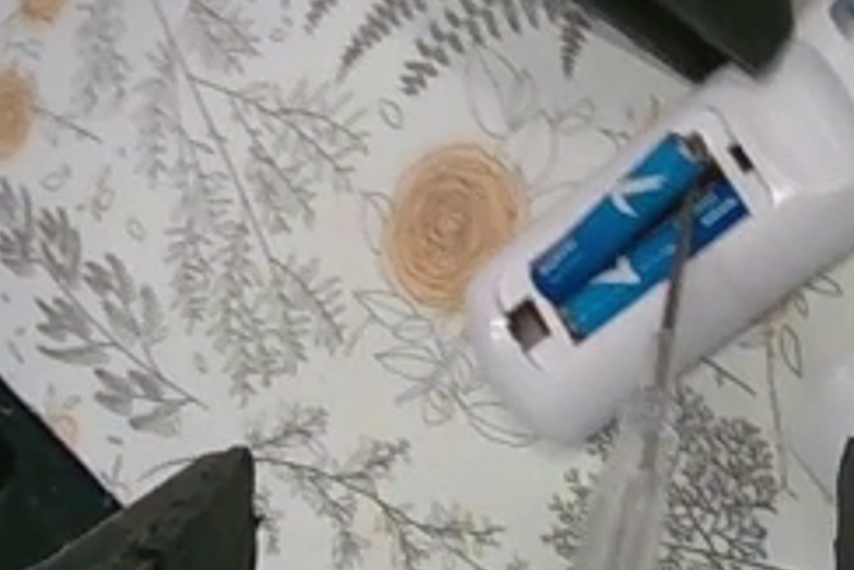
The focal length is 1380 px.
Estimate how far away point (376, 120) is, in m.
0.340
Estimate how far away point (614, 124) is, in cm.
30.5
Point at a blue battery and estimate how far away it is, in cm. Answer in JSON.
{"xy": [649, 194], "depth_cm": 27.0}
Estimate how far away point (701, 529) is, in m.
0.282
